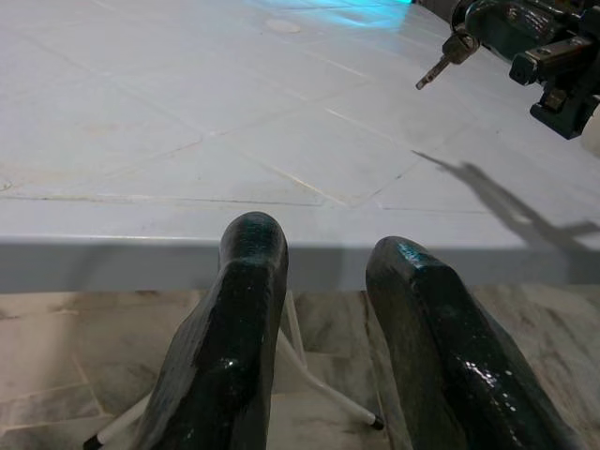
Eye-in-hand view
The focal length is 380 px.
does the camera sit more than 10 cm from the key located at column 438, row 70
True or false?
True.
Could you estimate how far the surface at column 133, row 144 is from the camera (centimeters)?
25 cm.
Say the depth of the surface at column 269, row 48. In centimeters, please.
44 cm.
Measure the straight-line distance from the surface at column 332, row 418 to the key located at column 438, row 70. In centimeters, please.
80 cm.
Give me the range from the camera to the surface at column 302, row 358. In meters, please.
0.82 m.
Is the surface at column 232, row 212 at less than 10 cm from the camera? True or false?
False.
